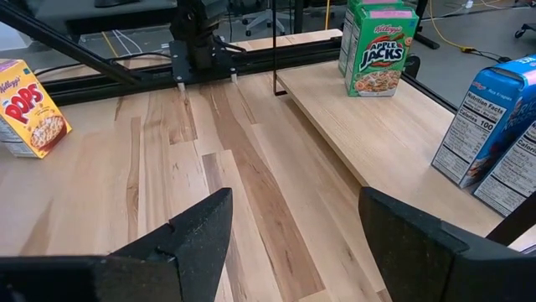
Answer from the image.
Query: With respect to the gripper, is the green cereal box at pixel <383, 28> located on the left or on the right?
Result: Right
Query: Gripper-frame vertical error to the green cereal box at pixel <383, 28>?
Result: 8.1 cm up
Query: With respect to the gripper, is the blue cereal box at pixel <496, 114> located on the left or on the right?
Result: Right
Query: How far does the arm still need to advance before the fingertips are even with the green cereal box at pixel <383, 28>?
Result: Around 29.0 cm
